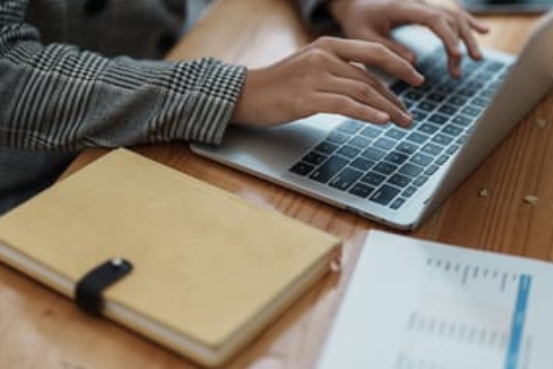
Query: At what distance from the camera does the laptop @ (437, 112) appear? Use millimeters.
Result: 1019 mm from the camera.
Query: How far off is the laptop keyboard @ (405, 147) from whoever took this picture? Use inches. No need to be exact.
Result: I'd say 38 in.
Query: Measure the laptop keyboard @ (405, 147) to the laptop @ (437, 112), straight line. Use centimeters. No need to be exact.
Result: About 6 cm, straight-line.
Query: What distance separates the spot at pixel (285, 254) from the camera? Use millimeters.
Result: It's about 829 mm away.
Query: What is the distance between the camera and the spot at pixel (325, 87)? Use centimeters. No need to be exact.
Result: I'd estimate 96 cm.
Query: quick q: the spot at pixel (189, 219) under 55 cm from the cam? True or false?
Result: False.
